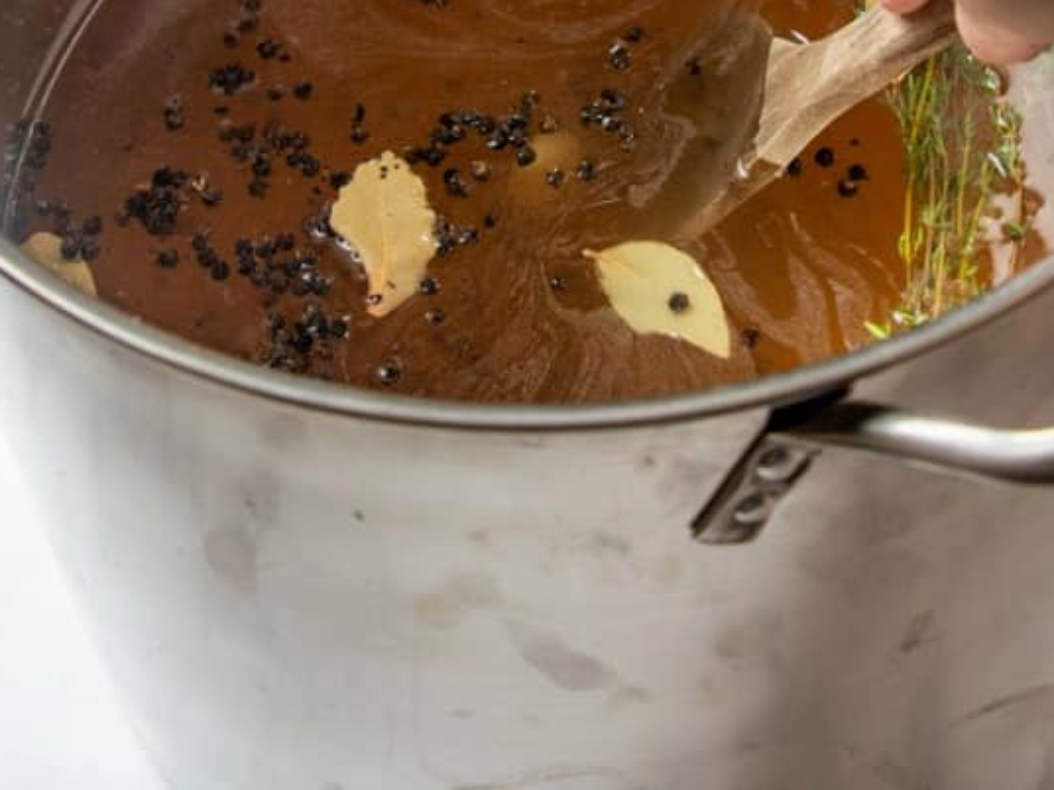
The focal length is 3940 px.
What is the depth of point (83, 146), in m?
1.248
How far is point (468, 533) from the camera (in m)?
0.904
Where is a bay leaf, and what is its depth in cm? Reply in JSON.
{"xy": [386, 228], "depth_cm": 119.9}
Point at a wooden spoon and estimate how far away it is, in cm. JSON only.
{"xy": [789, 103], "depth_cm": 116.5}
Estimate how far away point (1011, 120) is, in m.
1.211
